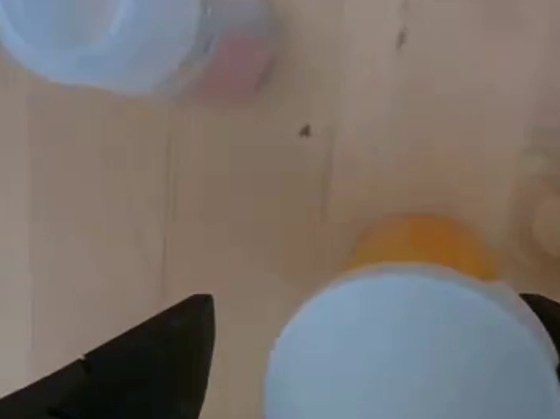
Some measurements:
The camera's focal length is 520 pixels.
(1) Robot, is the white cap at x=413, y=391 under 1 centimetre from your finger tips? Return a boolean.
Solution: False
